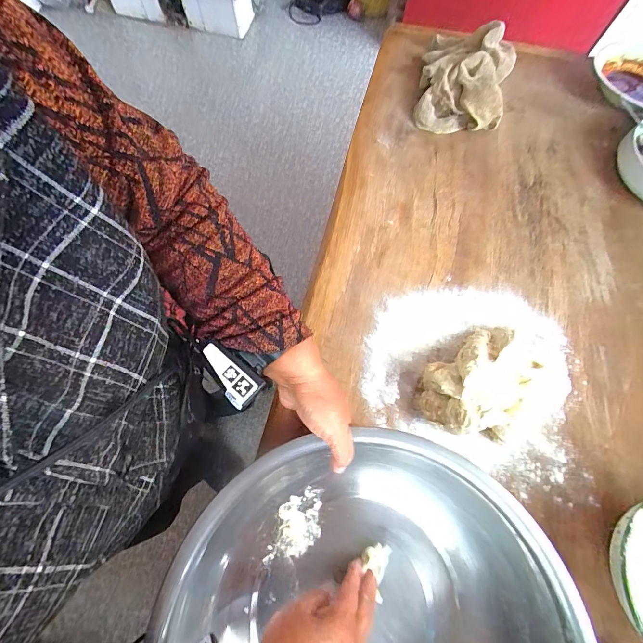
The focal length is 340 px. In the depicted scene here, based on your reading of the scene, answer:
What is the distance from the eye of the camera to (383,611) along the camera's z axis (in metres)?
0.396

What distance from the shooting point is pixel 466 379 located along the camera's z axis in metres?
0.418

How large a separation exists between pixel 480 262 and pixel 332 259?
0.242 m

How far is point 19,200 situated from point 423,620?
1.741 ft

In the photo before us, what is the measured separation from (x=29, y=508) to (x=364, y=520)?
0.350 metres

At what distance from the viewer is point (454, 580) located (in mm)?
397

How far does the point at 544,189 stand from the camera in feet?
1.970

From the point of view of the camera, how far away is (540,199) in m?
0.591

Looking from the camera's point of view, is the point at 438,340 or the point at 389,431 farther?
the point at 438,340

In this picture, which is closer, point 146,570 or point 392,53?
point 392,53

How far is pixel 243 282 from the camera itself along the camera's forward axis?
1.008 feet

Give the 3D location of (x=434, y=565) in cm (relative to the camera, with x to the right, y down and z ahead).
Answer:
(13.7, 29.6, 40.7)

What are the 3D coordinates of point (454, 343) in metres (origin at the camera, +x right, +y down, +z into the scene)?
(0.197, 0.033, 0.501)

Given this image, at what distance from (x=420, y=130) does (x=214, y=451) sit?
1.074m

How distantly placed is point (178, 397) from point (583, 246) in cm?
66.0

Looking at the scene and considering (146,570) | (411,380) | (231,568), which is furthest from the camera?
(146,570)

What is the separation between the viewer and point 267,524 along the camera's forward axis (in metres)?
0.411

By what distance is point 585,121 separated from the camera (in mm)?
671

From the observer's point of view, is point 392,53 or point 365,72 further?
point 365,72

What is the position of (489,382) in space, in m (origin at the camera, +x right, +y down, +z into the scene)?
(0.203, 0.074, 0.407)

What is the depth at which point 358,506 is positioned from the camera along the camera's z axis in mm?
428

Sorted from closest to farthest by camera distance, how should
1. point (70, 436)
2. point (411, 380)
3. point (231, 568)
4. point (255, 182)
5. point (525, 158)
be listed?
1. point (70, 436)
2. point (231, 568)
3. point (411, 380)
4. point (525, 158)
5. point (255, 182)

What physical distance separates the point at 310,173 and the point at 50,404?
159.7 cm
